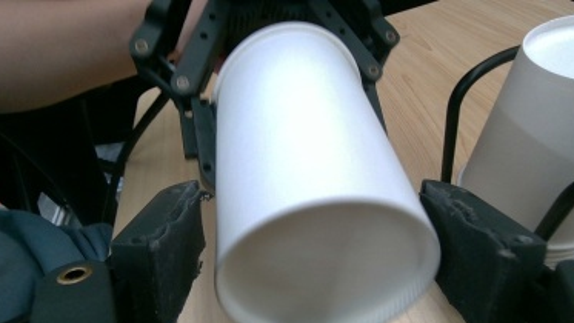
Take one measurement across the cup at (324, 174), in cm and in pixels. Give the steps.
True size ≈ 4.0 cm
Edges: (218, 225), (389, 145)
Apparent size = √((389 − 218)² + (225 − 145)²) = 189 px
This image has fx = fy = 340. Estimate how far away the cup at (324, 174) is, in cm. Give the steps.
Distance = focal length × true size ÷ apparent size = 340 × 4.0 ÷ 189 = 7.2 cm
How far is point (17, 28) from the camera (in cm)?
25.6
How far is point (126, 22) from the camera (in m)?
0.256
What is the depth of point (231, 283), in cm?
6.5
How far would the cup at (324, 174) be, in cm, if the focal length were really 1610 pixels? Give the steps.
Distance = focal length × true size ÷ apparent size = 1610 × 4.0 ÷ 189 = 34.1 cm
